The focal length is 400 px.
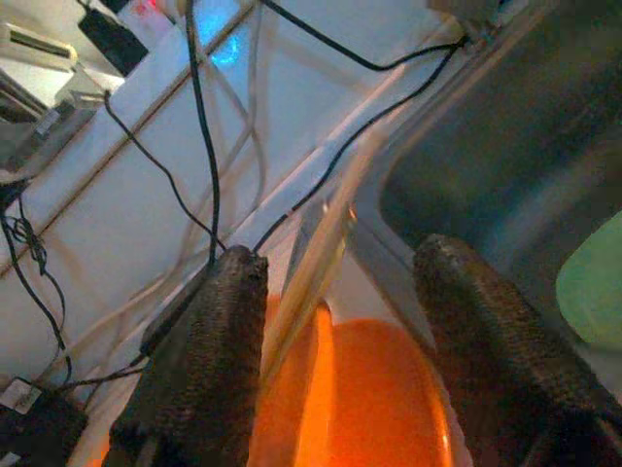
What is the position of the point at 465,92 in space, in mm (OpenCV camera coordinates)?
(154, -144, 396)

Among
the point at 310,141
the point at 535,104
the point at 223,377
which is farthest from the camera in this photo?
the point at 310,141

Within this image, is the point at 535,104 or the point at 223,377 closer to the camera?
the point at 223,377

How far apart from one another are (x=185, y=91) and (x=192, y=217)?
0.14 meters

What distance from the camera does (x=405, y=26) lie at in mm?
451

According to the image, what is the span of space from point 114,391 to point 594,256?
1.838 feet

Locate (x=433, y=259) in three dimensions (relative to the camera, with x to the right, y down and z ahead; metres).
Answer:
(0.028, 0.006, 0.090)

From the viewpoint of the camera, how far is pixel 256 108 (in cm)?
45.6

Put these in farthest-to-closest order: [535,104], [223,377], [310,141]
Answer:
1. [310,141]
2. [535,104]
3. [223,377]

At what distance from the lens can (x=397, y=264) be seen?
25.9 centimetres

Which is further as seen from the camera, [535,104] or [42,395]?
[42,395]

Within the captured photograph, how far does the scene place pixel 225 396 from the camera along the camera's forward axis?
0.06 m

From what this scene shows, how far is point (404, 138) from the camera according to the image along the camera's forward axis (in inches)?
15.98

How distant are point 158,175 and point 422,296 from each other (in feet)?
1.37

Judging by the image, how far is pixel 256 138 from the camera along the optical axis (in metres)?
0.47

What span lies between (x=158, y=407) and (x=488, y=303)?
0.187ft

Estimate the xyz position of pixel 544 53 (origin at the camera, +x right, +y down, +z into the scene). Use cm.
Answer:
(23.4, -18.4, 39.3)

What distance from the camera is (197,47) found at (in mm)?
404

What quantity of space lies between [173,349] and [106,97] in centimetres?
43.5

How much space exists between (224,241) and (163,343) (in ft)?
1.45

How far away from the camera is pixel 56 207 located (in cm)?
44.3

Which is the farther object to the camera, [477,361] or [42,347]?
[42,347]

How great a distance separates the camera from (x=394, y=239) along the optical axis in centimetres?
28.8
